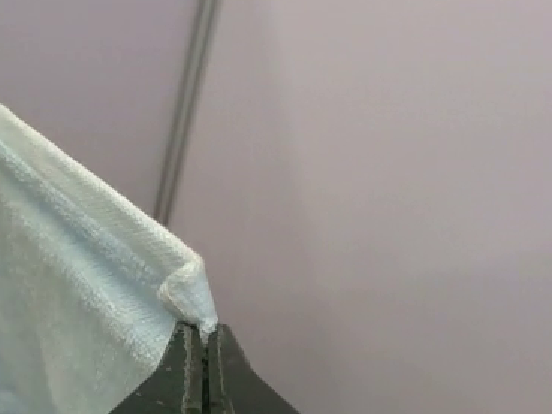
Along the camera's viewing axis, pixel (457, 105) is 802 mm out.
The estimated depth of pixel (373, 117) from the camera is 877 mm.
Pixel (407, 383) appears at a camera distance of 864 mm.
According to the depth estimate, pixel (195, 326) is 136 mm from the camera.
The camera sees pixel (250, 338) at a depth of 1060 mm.
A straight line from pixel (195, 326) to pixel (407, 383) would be 792 mm long.
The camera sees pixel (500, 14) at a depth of 766 mm.
